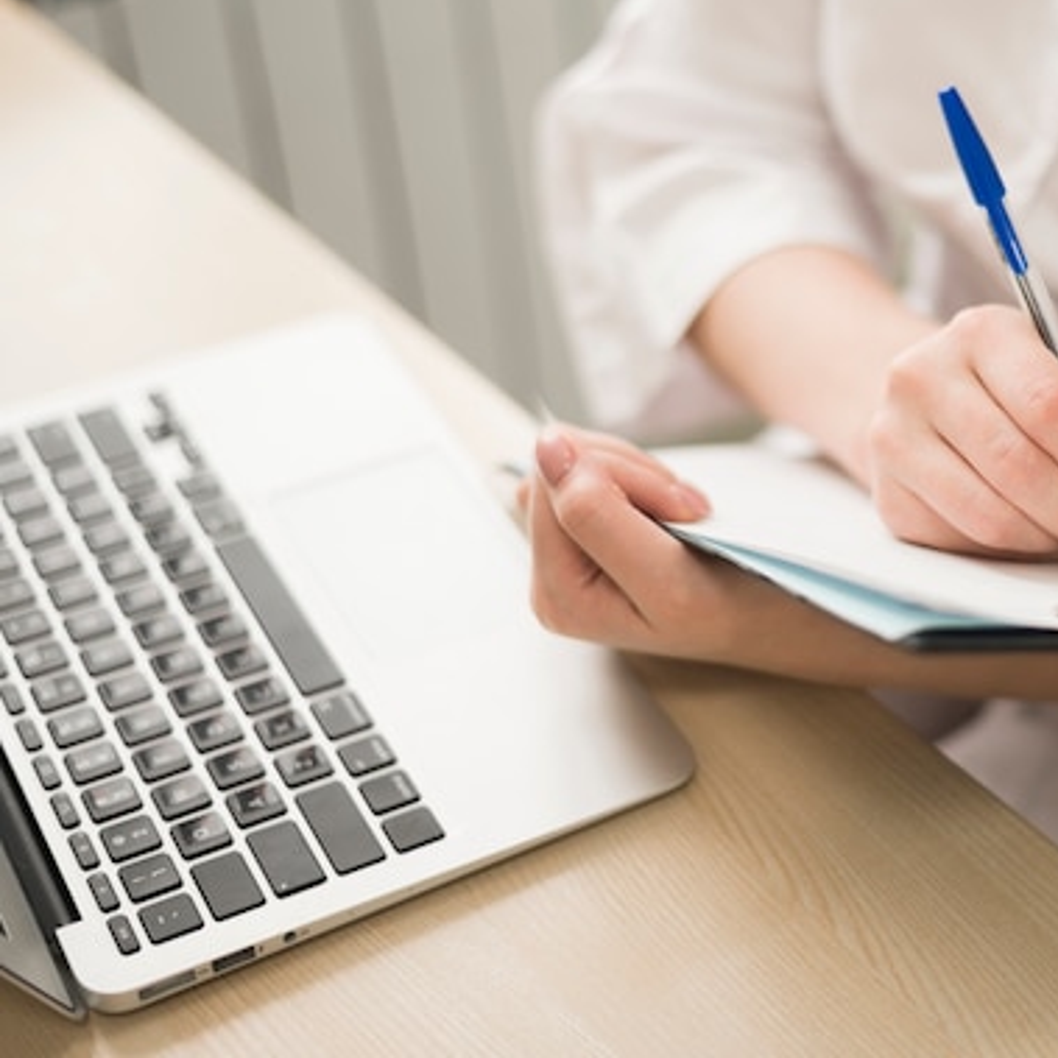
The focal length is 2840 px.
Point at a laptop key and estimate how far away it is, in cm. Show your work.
Position in the image: (280, 615)
Edge pixels: (230, 540), (328, 688)
Size in the image = sqrt((328 - 230)**2 + (688 - 540)**2) = 178 px
Physical size ~ 5.8 cm
Depth = focal length * physical size / size in the image = 2840 * 5.8 / 178 = 92.5 cm
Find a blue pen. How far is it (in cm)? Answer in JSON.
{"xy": [1014, 249], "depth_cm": 85.9}
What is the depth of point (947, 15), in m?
1.090
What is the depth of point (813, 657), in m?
0.917
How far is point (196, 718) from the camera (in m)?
0.882
